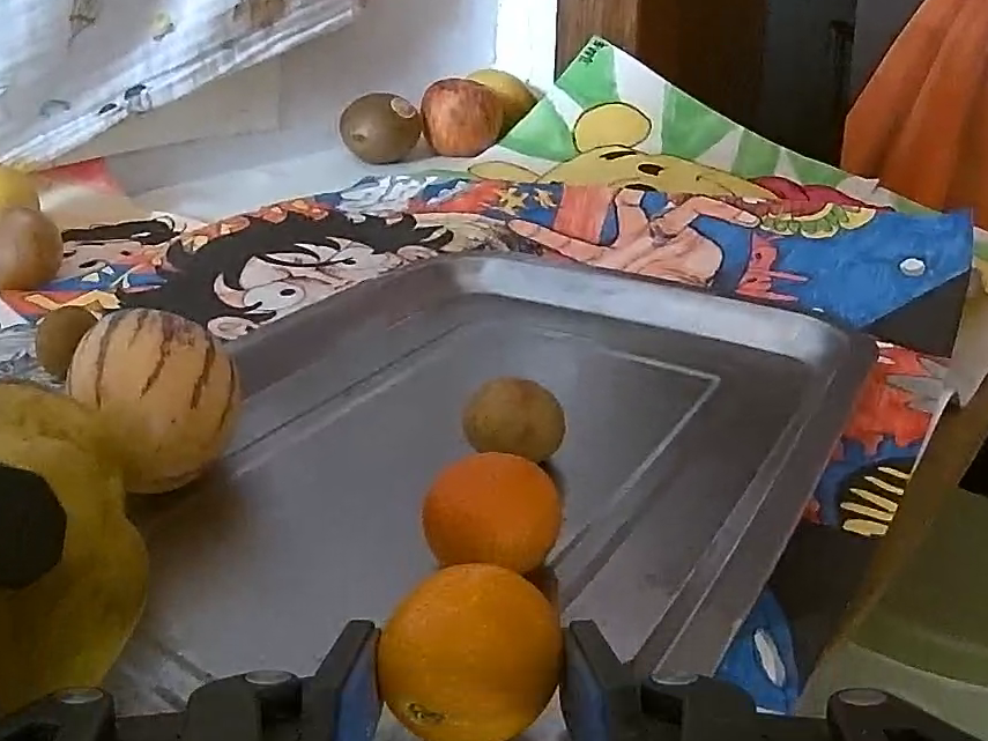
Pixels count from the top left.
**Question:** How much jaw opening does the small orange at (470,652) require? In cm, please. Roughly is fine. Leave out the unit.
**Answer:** 3

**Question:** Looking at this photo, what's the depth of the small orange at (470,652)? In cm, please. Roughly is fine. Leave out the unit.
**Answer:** 13

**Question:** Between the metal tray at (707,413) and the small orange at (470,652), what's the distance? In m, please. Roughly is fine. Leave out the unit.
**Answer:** 0.17

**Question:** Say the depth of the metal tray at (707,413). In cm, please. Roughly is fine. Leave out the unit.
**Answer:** 27

